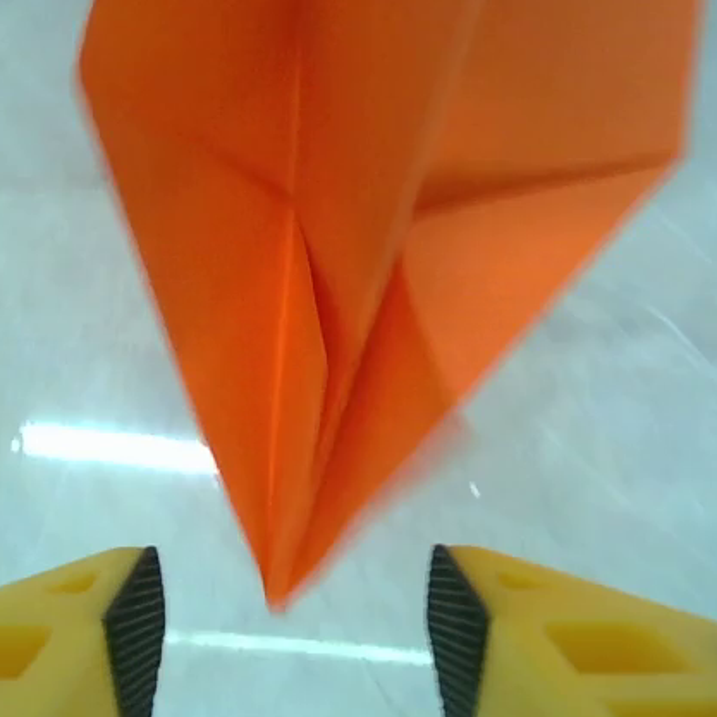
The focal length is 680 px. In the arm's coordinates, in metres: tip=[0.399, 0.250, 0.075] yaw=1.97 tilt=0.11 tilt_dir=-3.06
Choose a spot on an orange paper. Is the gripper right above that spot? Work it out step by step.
Orange paper: at (279, 83)
Going straight down, the gripper lands at: (284, 405)
Error right in the image ≈ 0.000 m
Error up in the image ≈ 0.065 m
Image right, in the arm's axes = (cos(yaw), sin(yaw)) = (cos(1.97), sin(1.97)) = (-0.389, 0.921)
Image up, in the arm's axes = (-sin(yaw), cos(yaw)) = (-0.921, -0.389)
Move = error right * image right + error up * image up = 0.000 * (-0.389, 0.921) + 0.065 * (-0.921, -0.389) = (-0.060, -0.025) m
Goal = tip + move = (0.399, 0.250) + (-0.060, -0.025) = (0.339, 0.225) m
Distance to move = sqrt((-0.060)^2 + (-0.025)^2) = 0.065 m
Lined up (within 0.02 m)? 0.065 >= 0.02, so no
